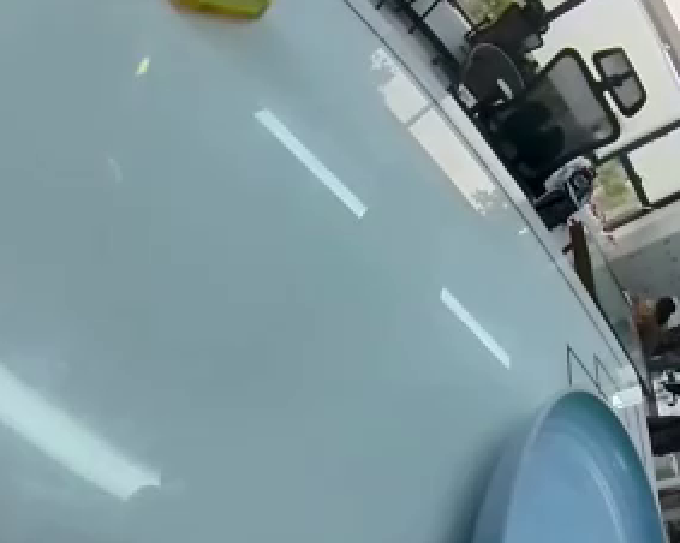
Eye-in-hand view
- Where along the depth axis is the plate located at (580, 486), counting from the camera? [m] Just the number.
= 0.150
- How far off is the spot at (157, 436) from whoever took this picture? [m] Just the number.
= 0.084
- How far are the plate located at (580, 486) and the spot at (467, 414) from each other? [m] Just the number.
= 0.096
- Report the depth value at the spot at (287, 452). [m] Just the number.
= 0.098
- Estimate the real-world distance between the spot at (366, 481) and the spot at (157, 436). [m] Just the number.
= 0.063
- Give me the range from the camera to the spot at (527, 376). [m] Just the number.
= 0.200
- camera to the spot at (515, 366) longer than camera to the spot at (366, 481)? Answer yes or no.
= yes
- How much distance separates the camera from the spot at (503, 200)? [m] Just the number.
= 0.316
